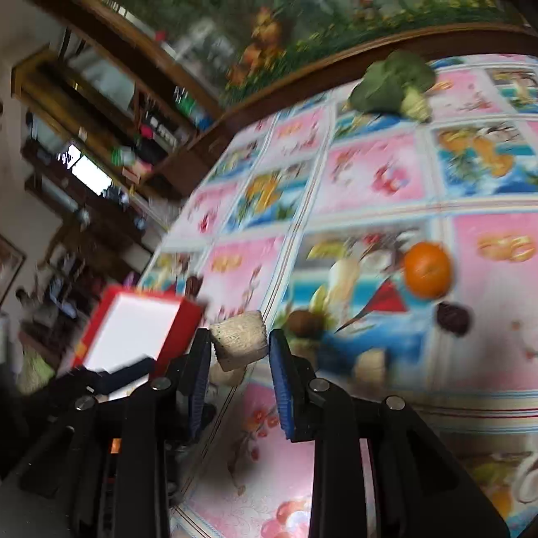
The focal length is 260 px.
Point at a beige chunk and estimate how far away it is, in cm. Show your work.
Pixel: (239, 339)
Edge pixels: (215, 350), (266, 332)
Size in pixels = √((266 - 215)² + (350 - 332)²) = 54 px
Real size ≈ 2.5 cm
Distance from the camera = focal length · real size / size in pixels = 260 · 2.5 / 54 = 12.0 cm
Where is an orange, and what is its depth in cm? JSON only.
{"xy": [428, 266], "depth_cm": 11.6}
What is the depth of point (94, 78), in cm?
304.9
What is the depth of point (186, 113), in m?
1.28
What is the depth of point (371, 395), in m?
0.12
